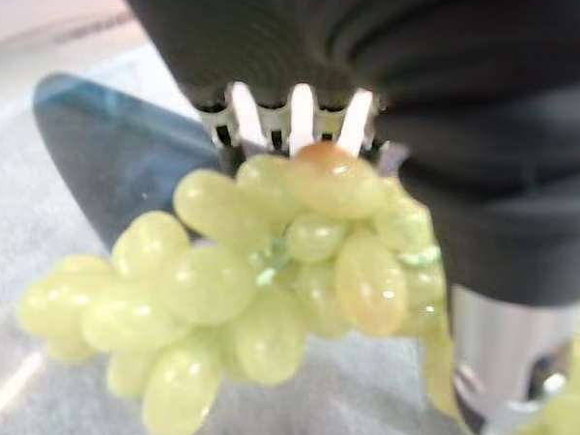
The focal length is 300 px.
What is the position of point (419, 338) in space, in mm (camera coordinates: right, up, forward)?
(45, -43, 102)

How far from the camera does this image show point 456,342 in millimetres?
62

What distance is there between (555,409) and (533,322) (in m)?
0.072

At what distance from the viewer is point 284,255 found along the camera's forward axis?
115 millimetres

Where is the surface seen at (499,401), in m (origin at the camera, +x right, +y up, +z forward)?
(0.043, -0.038, 0.058)

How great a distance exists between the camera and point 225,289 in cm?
10.1

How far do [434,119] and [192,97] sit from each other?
7.1 cm

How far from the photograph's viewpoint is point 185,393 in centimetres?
9.8

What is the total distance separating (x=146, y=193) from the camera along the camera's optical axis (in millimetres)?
247

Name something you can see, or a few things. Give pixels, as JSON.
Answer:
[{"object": "grapes", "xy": [247, 292]}]

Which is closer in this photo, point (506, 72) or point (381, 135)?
point (506, 72)

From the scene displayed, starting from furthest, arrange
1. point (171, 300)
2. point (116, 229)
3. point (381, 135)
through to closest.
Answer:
point (116, 229) → point (171, 300) → point (381, 135)

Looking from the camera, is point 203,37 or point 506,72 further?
point 203,37

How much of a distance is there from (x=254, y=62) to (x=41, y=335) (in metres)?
0.105

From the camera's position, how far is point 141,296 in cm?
10.3

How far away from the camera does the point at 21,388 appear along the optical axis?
0.604 feet

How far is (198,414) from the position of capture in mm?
102

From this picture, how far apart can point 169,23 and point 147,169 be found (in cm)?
20.6
